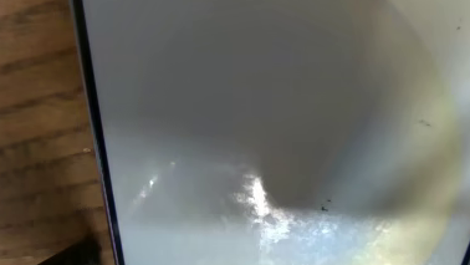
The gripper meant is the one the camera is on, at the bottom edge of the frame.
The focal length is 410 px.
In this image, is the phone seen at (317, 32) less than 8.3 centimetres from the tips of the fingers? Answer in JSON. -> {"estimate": true}
